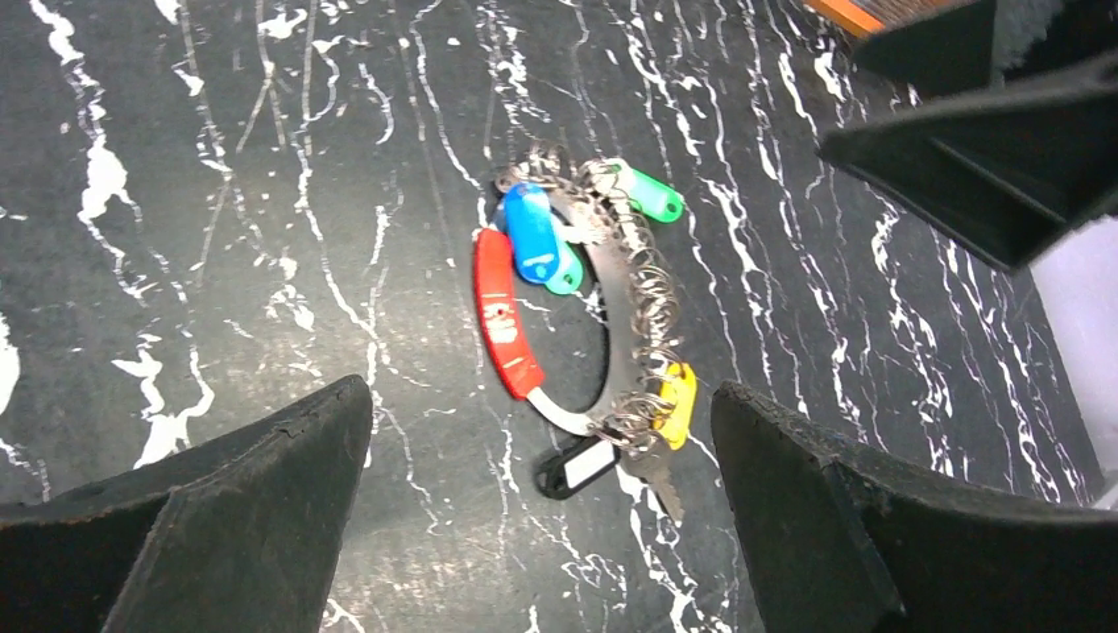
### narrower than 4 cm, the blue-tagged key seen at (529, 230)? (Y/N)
Y

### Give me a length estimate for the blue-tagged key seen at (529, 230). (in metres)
Roughly 0.048 m at its longest.

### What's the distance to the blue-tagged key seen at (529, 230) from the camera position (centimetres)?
27.1 cm or so.

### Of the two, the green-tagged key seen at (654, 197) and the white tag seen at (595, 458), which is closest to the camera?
Closer: the white tag

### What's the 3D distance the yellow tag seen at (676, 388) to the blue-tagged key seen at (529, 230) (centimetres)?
Around 11.7 cm, point to point.

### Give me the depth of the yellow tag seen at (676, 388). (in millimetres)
Depth: 308 mm.

